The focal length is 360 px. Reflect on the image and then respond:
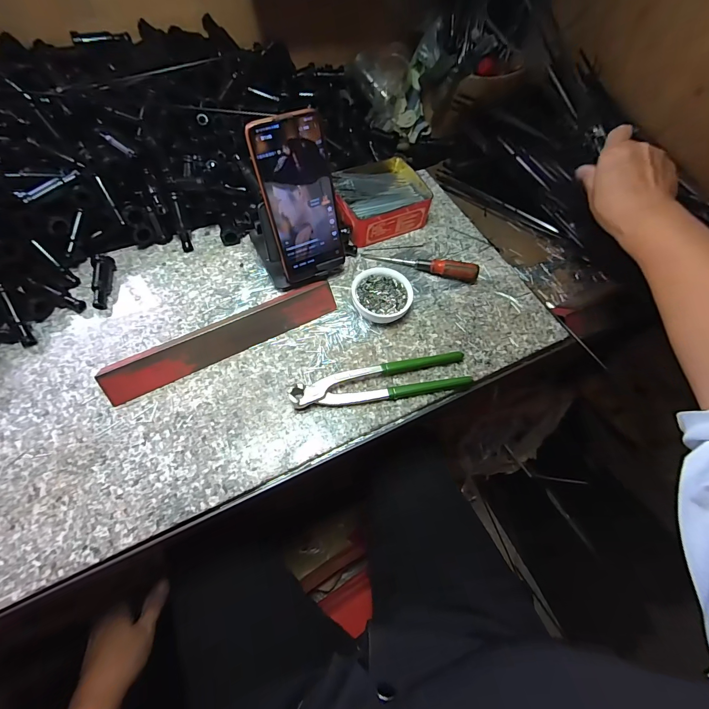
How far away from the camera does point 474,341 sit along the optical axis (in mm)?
442

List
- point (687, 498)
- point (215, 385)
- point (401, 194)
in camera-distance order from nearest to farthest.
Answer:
point (687, 498), point (215, 385), point (401, 194)

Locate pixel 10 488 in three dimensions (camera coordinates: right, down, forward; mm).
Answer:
(-316, 123, 331)

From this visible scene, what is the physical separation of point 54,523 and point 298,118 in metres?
0.435

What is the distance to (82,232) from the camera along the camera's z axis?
0.453 meters

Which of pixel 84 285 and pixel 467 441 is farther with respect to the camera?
pixel 467 441

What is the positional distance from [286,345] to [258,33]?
508mm

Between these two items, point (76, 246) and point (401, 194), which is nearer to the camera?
point (76, 246)

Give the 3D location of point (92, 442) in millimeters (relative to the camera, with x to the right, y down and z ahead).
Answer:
(-257, 86, 354)

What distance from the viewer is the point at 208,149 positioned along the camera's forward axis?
1.534 feet

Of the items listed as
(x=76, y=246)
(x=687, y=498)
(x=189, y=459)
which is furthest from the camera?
(x=76, y=246)

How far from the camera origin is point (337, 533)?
98.5 cm

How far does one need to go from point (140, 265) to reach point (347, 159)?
317mm

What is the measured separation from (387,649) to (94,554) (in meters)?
0.260

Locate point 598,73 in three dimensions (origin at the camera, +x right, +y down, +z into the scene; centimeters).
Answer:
(41.0, -47.3, 60.8)

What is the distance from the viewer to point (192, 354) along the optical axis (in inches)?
15.56

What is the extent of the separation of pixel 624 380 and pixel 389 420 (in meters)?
1.041

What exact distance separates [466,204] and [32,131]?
1.947 ft

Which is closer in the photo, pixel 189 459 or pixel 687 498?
pixel 687 498

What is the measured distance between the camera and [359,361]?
41.7cm

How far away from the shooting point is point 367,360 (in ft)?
1.374

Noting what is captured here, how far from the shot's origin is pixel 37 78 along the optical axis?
43.5 centimetres

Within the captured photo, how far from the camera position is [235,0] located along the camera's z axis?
0.517m
